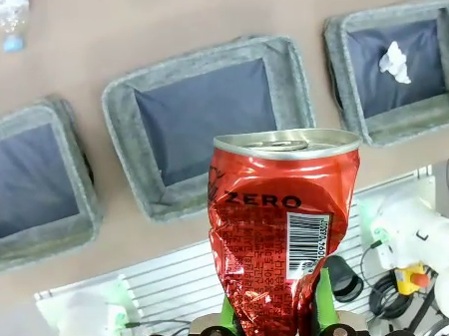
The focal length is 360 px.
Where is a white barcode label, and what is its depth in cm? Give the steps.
Position in the image: (307, 229)
Endpoints: (288, 246), (327, 246)
Span in pixels = 327 − 288 = 39 px
Actual span ≈ 1.3 cm
Distance = focal length × actual span ÷ span in pixels = 360 × 1.3 ÷ 39 = 12.0 cm
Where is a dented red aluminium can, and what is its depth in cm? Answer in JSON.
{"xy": [280, 184], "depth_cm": 10.9}
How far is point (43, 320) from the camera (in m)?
1.540
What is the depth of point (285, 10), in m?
0.528
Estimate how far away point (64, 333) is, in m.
0.667
